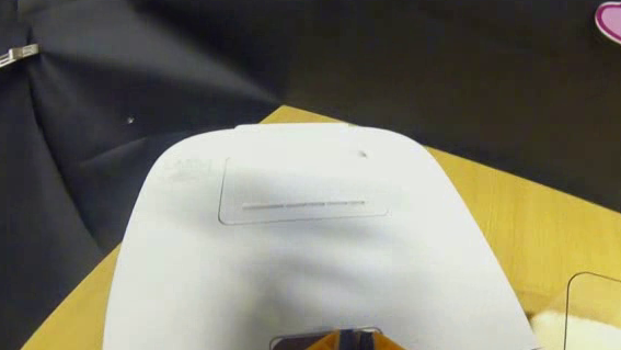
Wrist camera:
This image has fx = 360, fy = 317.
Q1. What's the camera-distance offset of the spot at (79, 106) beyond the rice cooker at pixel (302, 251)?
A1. ~0.365 meters

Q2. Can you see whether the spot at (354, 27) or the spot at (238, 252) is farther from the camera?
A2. The spot at (354, 27)

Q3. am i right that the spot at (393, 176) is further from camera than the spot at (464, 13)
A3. No

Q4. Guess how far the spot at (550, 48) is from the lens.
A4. ~0.327 meters

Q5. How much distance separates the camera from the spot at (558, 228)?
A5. ~0.463 meters

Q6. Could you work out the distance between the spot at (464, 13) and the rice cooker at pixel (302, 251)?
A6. ~0.359 meters

